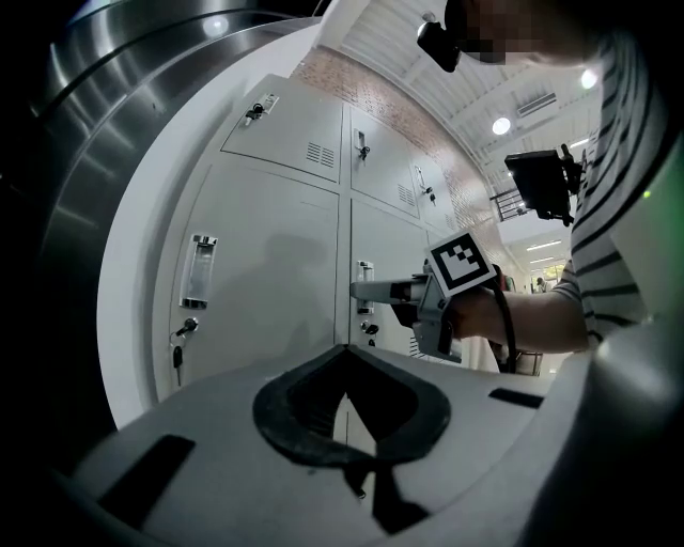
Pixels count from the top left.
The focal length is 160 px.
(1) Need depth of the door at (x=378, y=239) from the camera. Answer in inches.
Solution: 14.5
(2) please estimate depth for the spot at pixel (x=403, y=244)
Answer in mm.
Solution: 411
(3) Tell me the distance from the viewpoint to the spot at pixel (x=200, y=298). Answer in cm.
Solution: 18.6
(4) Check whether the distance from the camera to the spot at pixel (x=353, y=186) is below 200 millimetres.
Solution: Nope
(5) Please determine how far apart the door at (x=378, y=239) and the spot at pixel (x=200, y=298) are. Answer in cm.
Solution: 36.0
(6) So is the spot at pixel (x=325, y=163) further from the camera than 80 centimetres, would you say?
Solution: Nope
